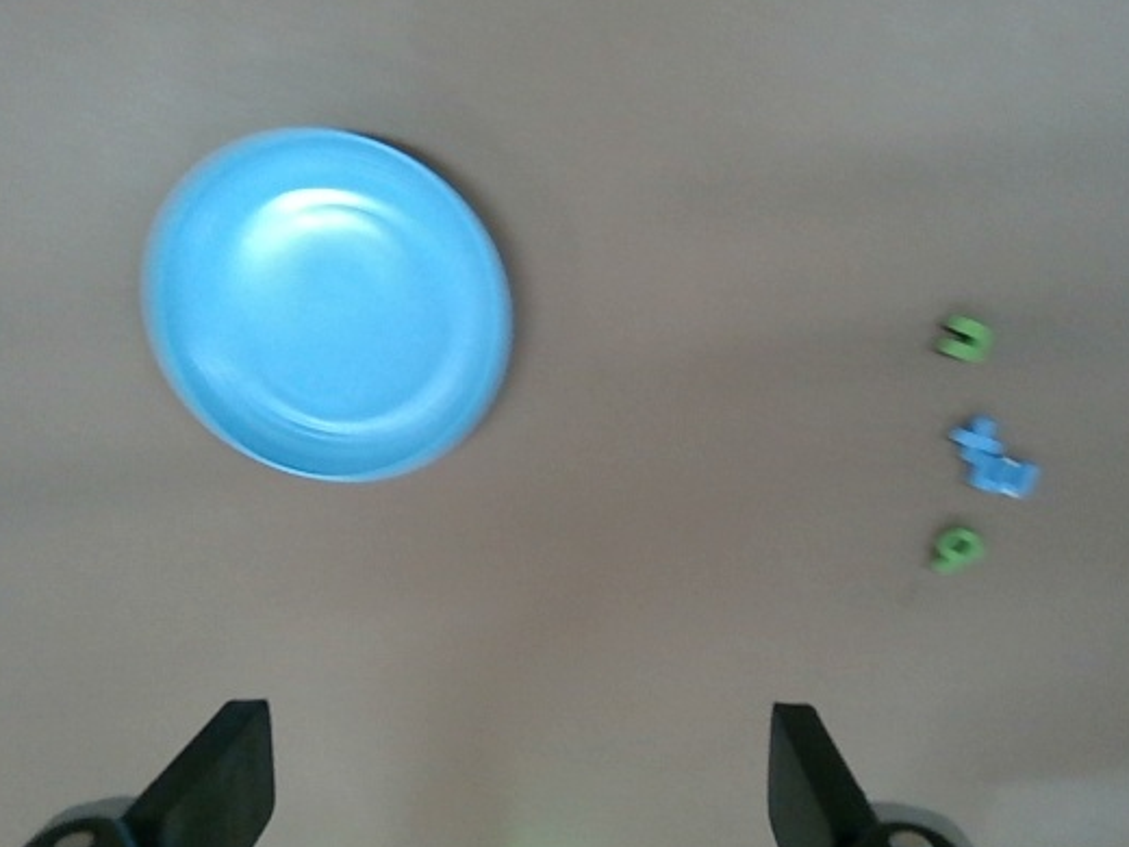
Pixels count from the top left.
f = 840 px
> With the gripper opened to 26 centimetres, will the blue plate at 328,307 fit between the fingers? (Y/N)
Y.
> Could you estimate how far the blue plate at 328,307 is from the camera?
49.2 centimetres or so.
